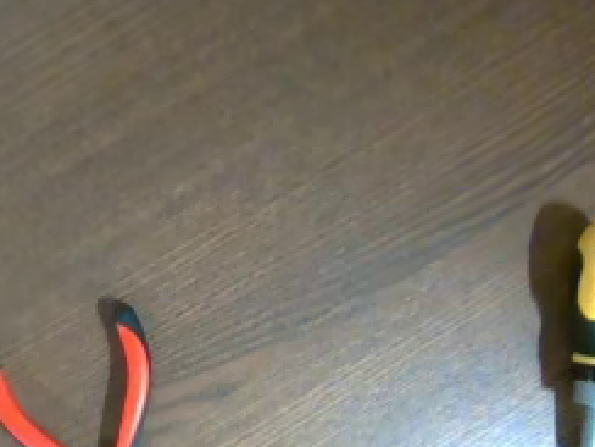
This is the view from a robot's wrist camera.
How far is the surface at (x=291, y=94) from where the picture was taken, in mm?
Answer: 409 millimeters
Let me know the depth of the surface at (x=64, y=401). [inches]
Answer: 14.3 inches
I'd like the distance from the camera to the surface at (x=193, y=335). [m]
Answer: 0.380 meters
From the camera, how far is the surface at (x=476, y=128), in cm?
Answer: 42.5 centimeters
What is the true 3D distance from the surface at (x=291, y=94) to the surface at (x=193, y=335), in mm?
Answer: 130 millimeters
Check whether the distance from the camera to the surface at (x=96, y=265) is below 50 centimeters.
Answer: Yes
